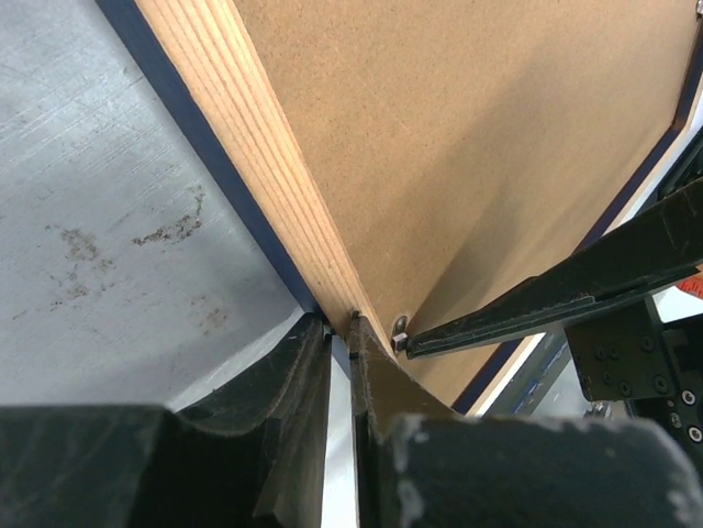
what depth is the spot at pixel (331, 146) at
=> about 13.4 centimetres
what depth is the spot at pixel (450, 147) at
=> about 17.4 centimetres
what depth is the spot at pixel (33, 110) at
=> about 8.2 centimetres
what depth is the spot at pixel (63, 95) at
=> about 8.4 centimetres
